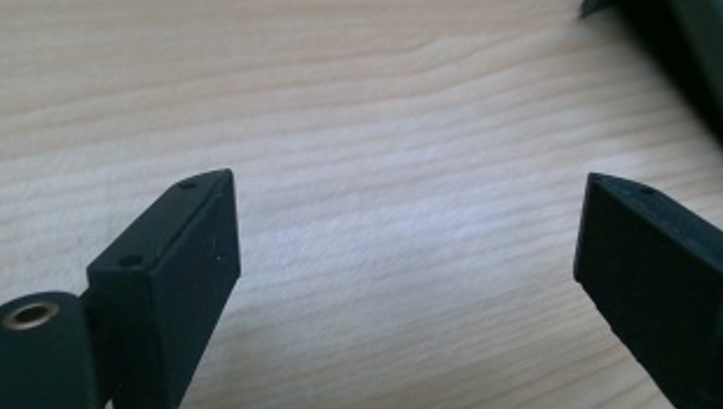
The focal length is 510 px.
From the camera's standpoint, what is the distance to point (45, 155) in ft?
0.440

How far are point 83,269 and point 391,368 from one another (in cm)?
7.8

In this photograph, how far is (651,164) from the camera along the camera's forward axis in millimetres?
162

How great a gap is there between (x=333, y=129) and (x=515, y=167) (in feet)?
0.185

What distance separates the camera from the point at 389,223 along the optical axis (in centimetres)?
14.0

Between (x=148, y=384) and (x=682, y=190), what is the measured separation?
0.524 feet

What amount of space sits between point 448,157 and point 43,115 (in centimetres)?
11.6

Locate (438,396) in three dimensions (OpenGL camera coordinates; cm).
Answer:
(1.8, -4.5, -12.2)

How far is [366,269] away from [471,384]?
37mm

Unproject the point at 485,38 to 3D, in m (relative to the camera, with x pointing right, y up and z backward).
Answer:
(0.044, 0.059, -0.177)

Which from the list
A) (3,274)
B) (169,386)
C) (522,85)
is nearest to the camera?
(169,386)

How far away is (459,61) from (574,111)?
0.041m

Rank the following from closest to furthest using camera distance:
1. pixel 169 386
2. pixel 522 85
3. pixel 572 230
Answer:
1. pixel 169 386
2. pixel 572 230
3. pixel 522 85

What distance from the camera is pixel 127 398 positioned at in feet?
0.233

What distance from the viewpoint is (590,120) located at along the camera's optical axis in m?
0.167

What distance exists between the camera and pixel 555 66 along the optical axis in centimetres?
17.6

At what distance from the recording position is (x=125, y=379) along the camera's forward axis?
0.070 metres

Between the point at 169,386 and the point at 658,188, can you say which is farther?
the point at 658,188

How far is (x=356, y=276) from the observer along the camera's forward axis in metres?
0.132

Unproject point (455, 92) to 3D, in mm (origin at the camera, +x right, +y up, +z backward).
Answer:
(31, 37, -164)

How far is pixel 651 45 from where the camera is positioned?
187mm

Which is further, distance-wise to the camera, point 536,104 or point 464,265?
point 536,104

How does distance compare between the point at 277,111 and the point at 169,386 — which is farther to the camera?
the point at 277,111
